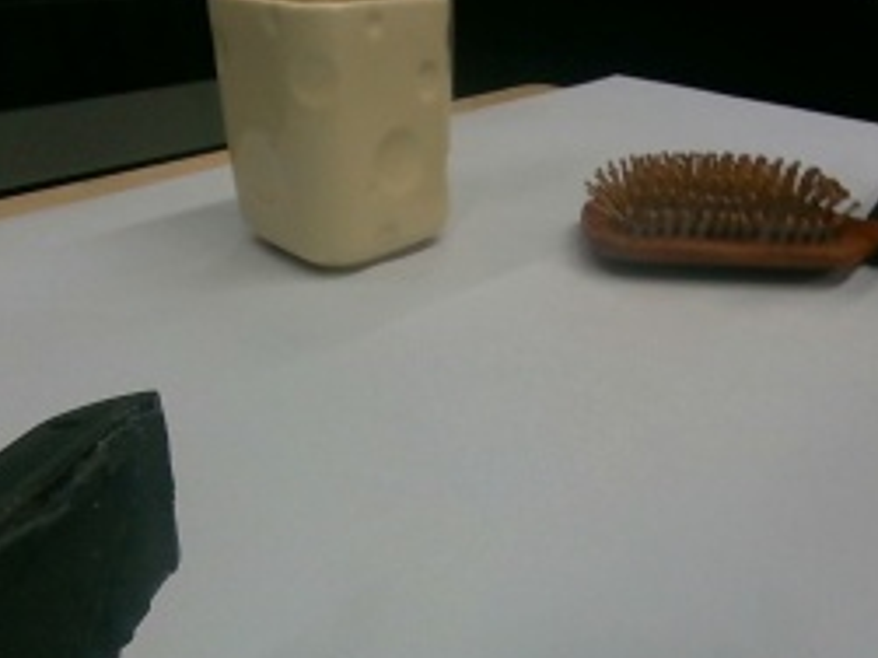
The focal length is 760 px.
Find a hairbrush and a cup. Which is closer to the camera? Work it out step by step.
Hairbrush: pixel (722, 211), depth ≈ 34.3 cm
Cup: pixel (334, 120), depth ≈ 30.5 cm
Depths: 30.5 < 34.3
Answer: cup
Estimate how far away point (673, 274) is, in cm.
35.4
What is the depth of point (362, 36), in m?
0.296
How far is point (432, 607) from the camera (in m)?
0.188
